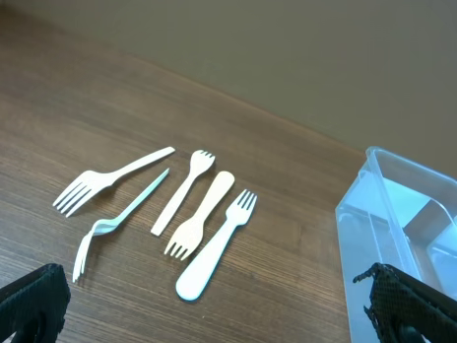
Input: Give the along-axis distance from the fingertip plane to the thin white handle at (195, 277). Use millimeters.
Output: 137 millimeters
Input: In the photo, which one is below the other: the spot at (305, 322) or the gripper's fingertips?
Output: the spot at (305, 322)
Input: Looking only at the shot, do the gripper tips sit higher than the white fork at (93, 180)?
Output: no
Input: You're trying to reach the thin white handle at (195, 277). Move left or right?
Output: left
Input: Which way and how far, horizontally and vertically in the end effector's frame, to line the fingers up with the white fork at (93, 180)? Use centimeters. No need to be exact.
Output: left by 13 centimeters / down by 8 centimeters
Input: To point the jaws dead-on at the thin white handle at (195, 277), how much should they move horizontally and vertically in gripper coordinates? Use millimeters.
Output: left by 22 millimeters / down by 138 millimeters
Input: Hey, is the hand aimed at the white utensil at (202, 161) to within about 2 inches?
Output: no
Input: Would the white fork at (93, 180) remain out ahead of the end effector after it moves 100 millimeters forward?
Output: yes
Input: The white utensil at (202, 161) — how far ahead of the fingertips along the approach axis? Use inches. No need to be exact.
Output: 12 inches
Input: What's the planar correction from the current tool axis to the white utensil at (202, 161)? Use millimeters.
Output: left by 24 millimeters / down by 102 millimeters
